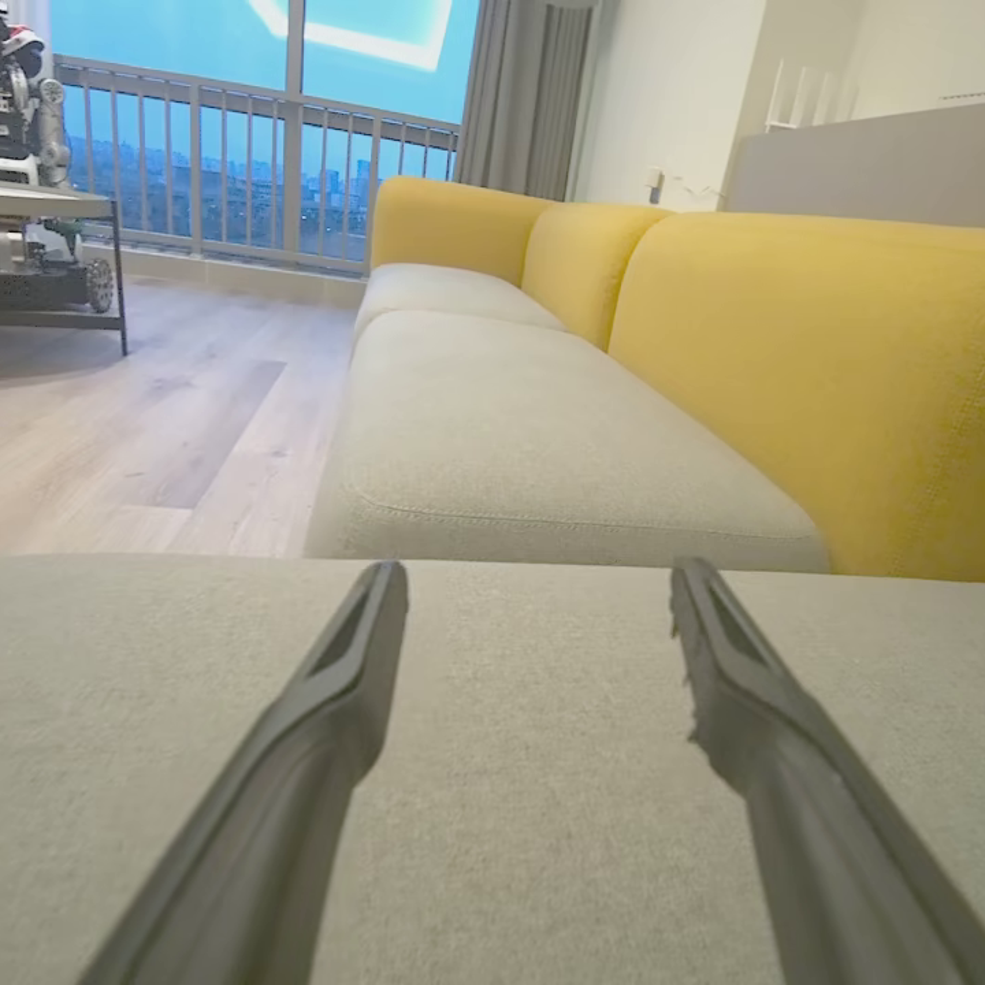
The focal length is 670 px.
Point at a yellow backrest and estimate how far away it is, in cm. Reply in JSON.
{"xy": [937, 367], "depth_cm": 68.4}
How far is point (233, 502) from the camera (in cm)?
131.8
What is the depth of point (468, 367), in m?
1.078
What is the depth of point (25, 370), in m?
1.823
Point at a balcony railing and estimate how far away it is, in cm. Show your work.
Pixel: (220, 196)
Edge pixels: (231, 255), (258, 88)
Apparent size = sqrt((258 - 231)^2 + (255 - 88)^2) = 169 px
True size ≈ 85.5 cm
Depth = focal length * true size / apparent size = 670 * 85.5 / 169 = 339.0 cm
